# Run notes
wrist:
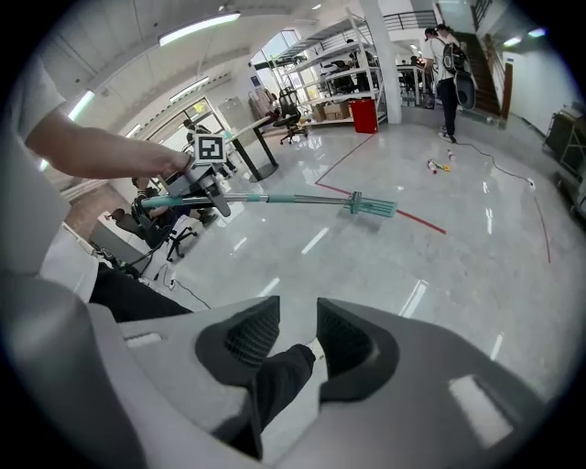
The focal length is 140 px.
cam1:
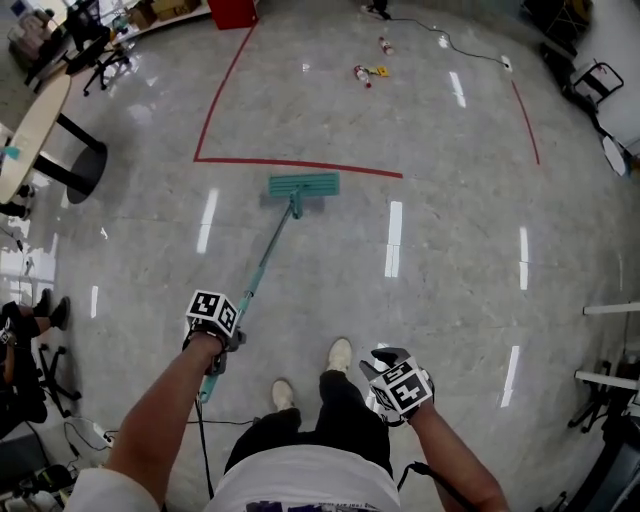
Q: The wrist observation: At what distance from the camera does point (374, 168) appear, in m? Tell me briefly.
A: Estimated at 1.13 m.
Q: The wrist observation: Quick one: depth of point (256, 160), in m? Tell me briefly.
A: About 2.27 m.
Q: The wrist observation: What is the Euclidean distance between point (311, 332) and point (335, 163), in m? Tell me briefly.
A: It's about 1.51 m.
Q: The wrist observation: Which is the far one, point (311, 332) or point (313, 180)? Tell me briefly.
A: Point (313, 180) is the farther one.
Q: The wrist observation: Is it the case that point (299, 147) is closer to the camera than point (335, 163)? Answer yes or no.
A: no
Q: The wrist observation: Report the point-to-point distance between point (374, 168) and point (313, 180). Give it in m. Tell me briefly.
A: Estimated: 0.61 m.
